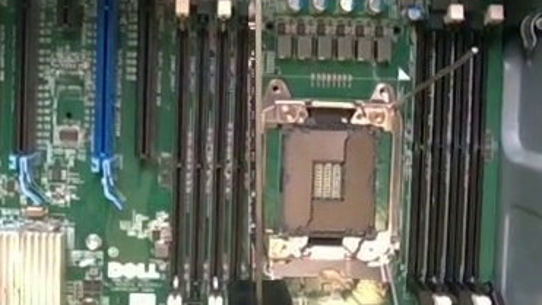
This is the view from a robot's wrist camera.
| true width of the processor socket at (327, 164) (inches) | 2 |
